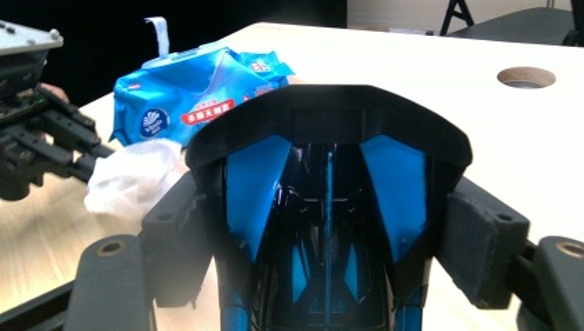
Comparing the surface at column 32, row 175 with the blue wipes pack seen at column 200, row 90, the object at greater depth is the blue wipes pack seen at column 200, row 90.
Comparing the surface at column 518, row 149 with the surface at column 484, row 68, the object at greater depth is the surface at column 484, row 68.
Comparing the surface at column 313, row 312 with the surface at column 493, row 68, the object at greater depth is the surface at column 493, row 68.
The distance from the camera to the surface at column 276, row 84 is 12.9 in.
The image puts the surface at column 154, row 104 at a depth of 12.3 in.
